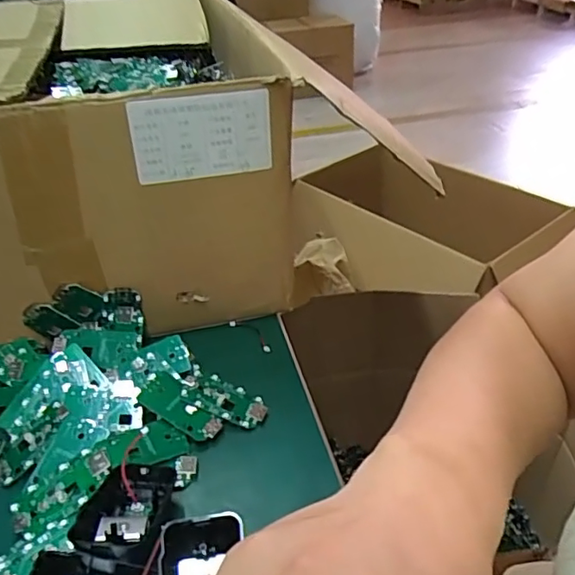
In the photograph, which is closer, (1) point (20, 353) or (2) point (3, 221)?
(2) point (3, 221)

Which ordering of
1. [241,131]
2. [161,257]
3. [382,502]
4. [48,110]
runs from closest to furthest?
[382,502]
[48,110]
[241,131]
[161,257]

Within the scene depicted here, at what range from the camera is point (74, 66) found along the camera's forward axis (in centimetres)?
58.0

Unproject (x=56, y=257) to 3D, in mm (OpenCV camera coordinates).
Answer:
(-175, -23, 423)

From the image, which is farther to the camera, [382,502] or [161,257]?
[161,257]

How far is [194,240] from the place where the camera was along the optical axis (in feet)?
1.470

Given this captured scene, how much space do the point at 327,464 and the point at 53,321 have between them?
9.60 inches

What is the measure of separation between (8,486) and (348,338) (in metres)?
0.574

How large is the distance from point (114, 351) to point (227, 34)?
49.6 cm

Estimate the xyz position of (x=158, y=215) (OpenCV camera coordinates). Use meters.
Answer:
(-0.099, -0.055, 0.427)

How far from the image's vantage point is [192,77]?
645mm

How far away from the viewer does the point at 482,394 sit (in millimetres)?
249

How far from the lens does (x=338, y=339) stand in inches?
34.12

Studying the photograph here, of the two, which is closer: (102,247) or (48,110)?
(48,110)

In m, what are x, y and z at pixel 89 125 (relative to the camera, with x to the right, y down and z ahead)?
(-0.134, -0.109, 0.377)

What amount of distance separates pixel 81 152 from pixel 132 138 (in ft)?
0.117

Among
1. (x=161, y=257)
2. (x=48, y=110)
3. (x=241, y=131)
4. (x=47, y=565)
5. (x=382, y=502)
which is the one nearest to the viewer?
(x=382, y=502)

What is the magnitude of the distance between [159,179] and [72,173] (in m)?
0.059

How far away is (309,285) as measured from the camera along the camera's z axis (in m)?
1.246

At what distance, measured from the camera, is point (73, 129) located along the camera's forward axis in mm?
376

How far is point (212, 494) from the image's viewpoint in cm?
36.5

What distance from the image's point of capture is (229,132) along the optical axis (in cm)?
40.5

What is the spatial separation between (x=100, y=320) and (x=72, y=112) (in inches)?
6.54
